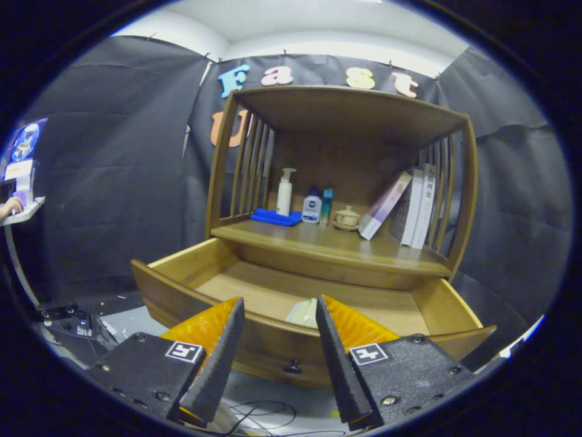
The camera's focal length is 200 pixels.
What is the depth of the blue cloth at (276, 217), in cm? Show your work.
Actual span ≈ 16.0 cm
Opposite edges: (250, 215), (300, 219)
Apparent span = √((300 − 250)² + (219 − 215)²) = 50 px
Depth = focal length × actual span / apparent span = 200 × 16.0 / 50 = 64.0 cm
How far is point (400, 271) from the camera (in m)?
0.308
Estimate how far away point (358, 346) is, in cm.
7.1
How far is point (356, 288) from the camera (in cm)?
42.7
